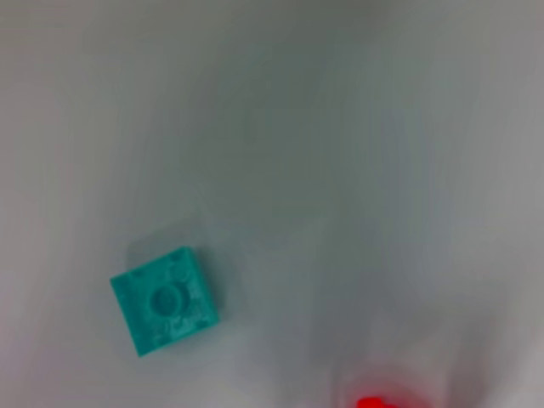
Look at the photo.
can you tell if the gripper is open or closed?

no, the gripper's fingers can't be made out clearly enough here to tell.

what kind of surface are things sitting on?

a plain, smooth greyish surface

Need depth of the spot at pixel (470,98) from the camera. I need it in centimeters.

20.2 cm, roughly.

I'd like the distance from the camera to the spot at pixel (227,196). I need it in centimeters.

It's about 20.8 cm away.

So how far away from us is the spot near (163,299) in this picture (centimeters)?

It's 19.9 cm away.

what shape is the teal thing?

it's square, with a round ring in the middle.

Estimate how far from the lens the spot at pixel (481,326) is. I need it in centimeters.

Estimated at 19.4 cm.

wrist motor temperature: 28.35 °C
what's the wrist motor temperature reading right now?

28.35 °C

